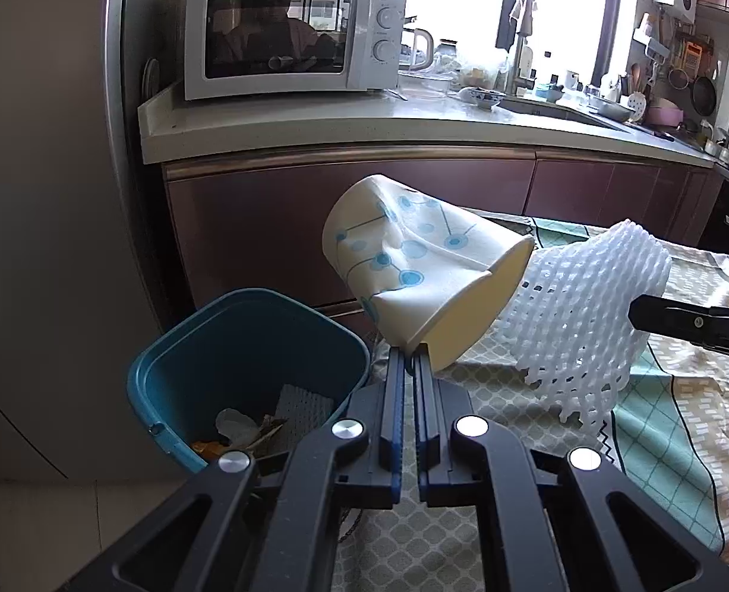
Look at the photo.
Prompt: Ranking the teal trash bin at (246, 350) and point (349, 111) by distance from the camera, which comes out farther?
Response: It would be point (349, 111).

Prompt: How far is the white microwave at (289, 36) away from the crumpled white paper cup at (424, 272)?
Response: About 64.1 cm.

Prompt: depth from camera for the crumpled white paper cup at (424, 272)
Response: The camera is 13.1 cm from the crumpled white paper cup at (424, 272).

